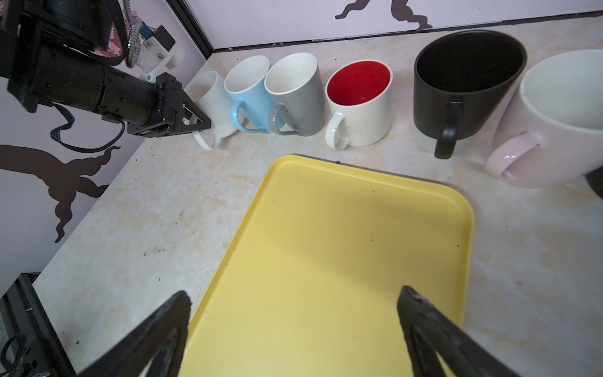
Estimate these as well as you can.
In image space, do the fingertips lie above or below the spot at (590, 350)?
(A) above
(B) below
(A) above
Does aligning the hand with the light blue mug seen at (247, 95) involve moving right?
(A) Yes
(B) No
(B) No
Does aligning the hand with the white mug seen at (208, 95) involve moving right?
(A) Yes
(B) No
(B) No
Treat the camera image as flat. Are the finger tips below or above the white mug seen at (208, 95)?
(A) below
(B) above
(A) below
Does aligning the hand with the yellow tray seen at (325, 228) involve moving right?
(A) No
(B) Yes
(B) Yes
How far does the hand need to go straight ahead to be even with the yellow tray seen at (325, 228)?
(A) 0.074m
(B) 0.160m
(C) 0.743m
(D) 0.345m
(B) 0.160m
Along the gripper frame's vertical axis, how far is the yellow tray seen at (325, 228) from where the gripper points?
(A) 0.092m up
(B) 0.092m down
(B) 0.092m down
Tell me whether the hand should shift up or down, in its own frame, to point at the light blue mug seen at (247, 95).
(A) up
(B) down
(A) up
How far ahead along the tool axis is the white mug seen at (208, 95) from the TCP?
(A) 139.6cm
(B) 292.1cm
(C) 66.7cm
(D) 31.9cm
(D) 31.9cm
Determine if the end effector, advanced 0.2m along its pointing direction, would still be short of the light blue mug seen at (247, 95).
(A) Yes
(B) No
(A) Yes
